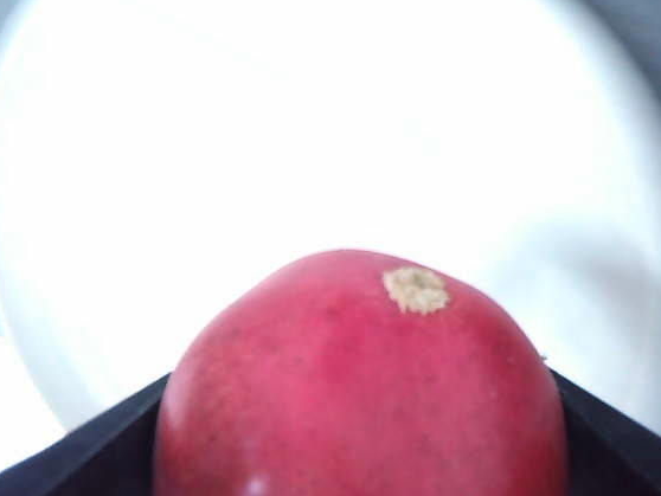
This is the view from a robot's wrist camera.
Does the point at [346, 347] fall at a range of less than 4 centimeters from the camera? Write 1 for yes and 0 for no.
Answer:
0
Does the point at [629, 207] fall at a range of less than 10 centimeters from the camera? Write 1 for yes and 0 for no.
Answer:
0
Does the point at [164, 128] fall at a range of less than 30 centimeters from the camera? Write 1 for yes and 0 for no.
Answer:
1
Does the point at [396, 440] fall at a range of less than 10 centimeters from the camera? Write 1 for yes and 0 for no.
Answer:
1
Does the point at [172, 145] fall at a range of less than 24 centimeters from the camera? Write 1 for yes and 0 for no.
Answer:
1
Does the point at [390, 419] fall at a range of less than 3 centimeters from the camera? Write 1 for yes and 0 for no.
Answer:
0
